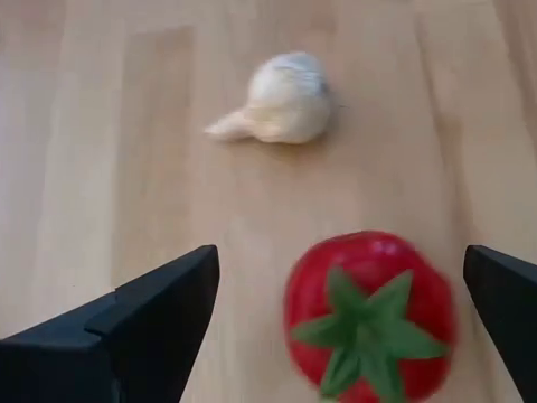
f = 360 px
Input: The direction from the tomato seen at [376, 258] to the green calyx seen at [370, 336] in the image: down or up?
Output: down
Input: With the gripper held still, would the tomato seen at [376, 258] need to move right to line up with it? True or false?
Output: false
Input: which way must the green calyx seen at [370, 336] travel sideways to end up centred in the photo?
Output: left
